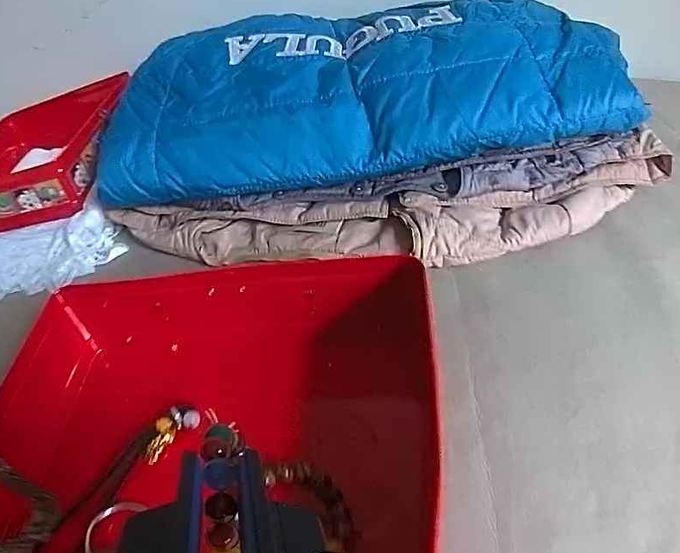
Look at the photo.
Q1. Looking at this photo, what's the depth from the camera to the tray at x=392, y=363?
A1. Roughly 328 mm.

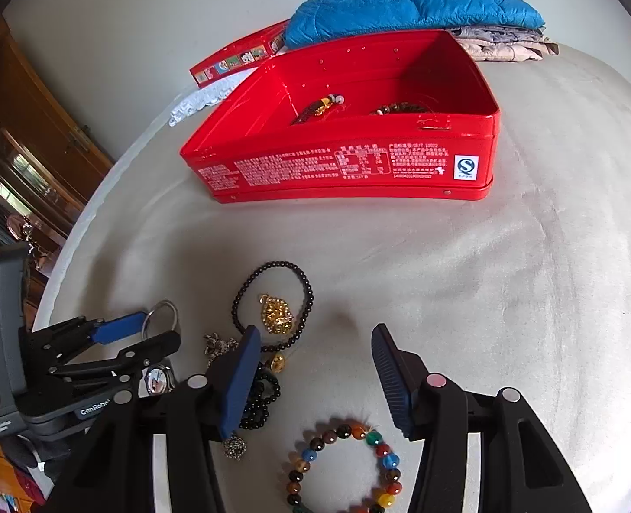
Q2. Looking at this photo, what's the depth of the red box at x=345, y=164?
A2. Roughly 169 mm.

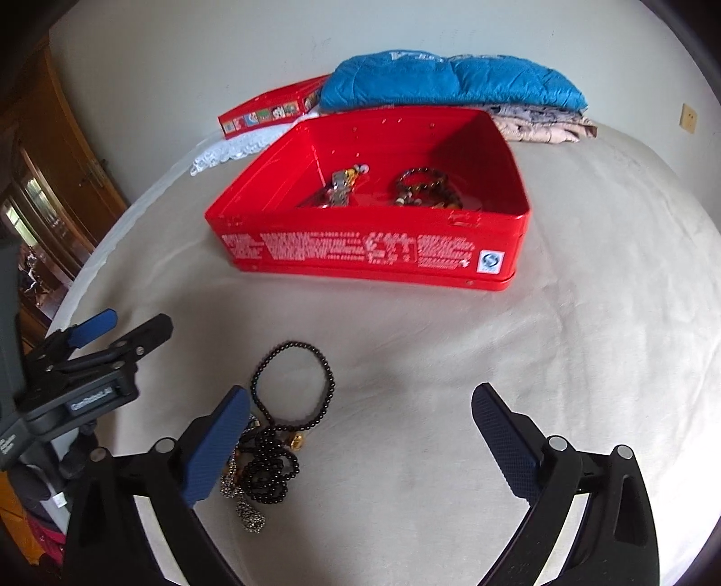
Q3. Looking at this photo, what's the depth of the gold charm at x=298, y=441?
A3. Roughly 147 mm.

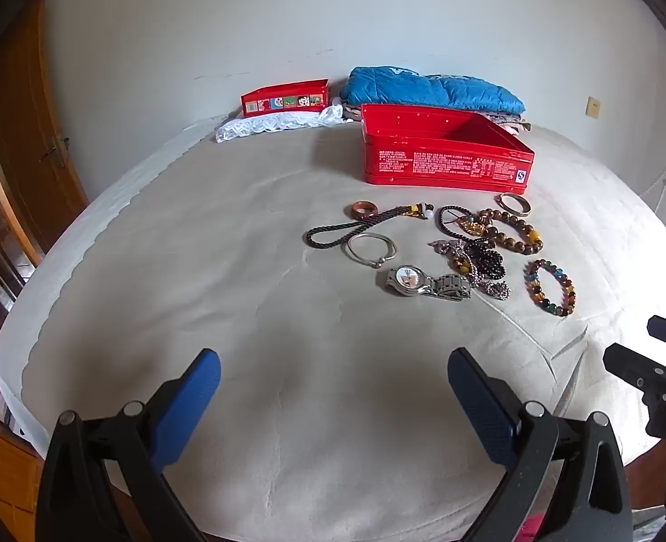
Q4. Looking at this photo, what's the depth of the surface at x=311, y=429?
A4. Roughly 147 mm.

